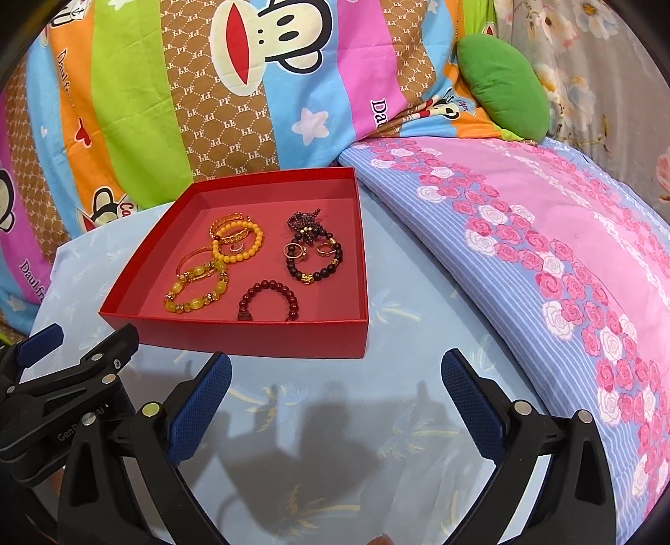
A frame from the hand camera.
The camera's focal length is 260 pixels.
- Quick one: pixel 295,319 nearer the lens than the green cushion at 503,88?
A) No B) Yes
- B
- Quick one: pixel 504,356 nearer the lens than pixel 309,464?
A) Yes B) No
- B
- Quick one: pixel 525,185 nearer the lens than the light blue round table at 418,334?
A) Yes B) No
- B
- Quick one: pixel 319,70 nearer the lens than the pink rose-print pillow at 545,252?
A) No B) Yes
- A
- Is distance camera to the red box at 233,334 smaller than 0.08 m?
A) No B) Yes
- A
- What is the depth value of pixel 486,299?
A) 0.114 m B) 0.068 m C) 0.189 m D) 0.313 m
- C
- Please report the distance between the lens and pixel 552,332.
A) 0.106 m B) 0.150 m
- B
